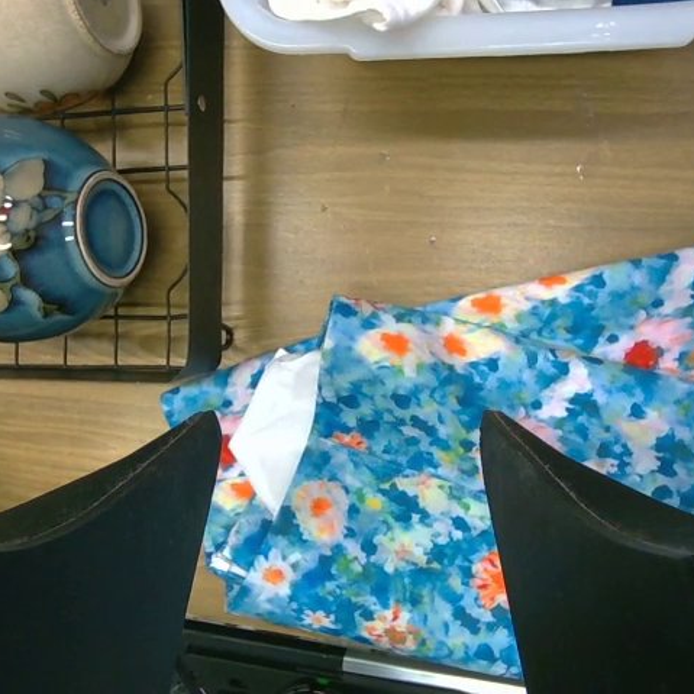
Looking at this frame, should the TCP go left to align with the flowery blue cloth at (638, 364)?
no

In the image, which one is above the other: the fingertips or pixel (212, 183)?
pixel (212, 183)

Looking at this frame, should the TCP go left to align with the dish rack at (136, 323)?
yes

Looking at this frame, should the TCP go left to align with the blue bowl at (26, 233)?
yes

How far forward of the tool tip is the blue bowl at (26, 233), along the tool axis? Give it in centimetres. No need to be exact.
13

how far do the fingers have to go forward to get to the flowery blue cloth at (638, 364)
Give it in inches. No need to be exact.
5

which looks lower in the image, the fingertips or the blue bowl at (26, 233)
the fingertips

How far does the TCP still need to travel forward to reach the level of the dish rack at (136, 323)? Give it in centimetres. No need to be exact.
18

